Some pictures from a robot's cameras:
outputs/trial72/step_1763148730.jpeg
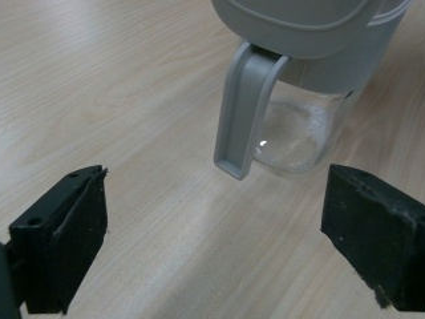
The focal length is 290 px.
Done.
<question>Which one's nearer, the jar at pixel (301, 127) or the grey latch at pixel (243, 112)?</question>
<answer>The grey latch.</answer>
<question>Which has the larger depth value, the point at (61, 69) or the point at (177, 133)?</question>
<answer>The point at (61, 69).</answer>
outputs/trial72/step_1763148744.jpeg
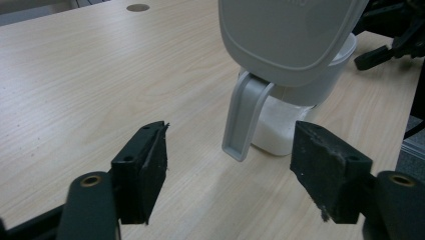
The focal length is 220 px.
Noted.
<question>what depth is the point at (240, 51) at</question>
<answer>141 mm.</answer>
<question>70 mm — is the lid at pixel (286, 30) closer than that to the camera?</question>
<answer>Nope.</answer>
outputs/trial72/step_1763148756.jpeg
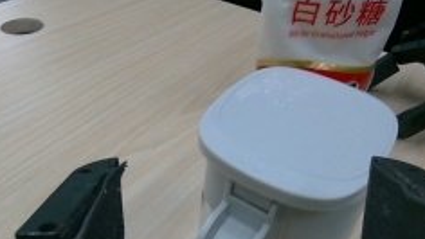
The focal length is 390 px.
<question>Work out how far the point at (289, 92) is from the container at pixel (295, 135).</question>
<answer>32 mm.</answer>
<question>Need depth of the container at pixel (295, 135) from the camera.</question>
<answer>160 mm.</answer>
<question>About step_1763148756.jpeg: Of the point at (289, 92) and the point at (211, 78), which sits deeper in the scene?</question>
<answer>The point at (211, 78).</answer>
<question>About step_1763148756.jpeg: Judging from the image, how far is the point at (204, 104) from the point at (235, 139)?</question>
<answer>226 mm.</answer>
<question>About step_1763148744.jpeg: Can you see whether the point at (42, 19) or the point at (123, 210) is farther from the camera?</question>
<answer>The point at (42, 19).</answer>
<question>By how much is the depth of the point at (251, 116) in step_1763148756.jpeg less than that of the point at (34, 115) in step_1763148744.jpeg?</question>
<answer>66 mm.</answer>
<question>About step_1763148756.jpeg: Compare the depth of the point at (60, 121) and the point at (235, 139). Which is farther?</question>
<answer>The point at (60, 121).</answer>
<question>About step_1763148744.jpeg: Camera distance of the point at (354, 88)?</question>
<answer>304 mm.</answer>
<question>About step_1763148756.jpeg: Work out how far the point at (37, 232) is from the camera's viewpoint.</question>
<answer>65 mm.</answer>
